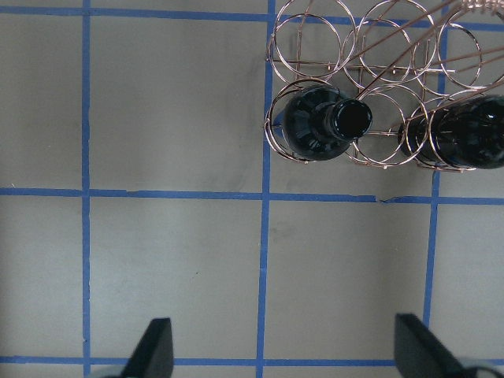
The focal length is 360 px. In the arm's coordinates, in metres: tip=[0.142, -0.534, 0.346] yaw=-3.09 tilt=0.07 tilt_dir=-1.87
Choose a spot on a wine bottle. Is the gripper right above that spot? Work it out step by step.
Wine bottle: pixel (319, 130)
Going straight down, the gripper lands at: (257, 225)
Offset right in the image ≈ 0.044 m
Offset up in the image ≈ 0.102 m
Image right, in the arm's axes = (cos(yaw), sin(yaw)) = (cos(-3.09), sin(-3.09)) = (-0.999, -0.052)
Image up, in the arm's axes = (-sin(yaw), cos(yaw)) = (0.052, -0.999)
Move = offset right · image right + offset up · image up = 0.044 · (-0.999, -0.052) + 0.102 · (0.052, -0.999) = (-0.039, -0.104) m
New position = tip + move = (0.142, -0.534) + (-0.039, -0.104) = (0.103, -0.638) m
Length of the move = √((-0.039)² + (-0.104)²) = 0.111 m
Lined up (within 0.02 m)? 0.111 ≥ 0.02, so no
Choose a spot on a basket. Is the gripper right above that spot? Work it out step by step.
Basket: pixel (370, 66)
Going straight down, the gripper lands at: (257, 225)
Offset right in the image ≈ 0.156 m
Offset up in the image ≈ 0.214 m
Image right, in the arm's axes = (cos(yaw), sin(yaw)) = (cos(-3.09), sin(-3.09)) = (-0.999, -0.052)
Image up, in the arm's axes = (-sin(yaw), cos(yaw)) = (0.052, -0.999)
Move = offset right · image right + offset up · image up = 0.156 · (-0.999, -0.052) + 0.214 · (0.052, -0.999) = (-0.145, -0.222) m
New position = tip + move = (0.142, -0.534) + (-0.145, -0.222) = (-0.003, -0.756) m
Length of the move = √((-0.145)² + (-0.222)²) = 0.265 m
Lined up (within 0.02 m)? 0.265 ≥ 0.02, so no
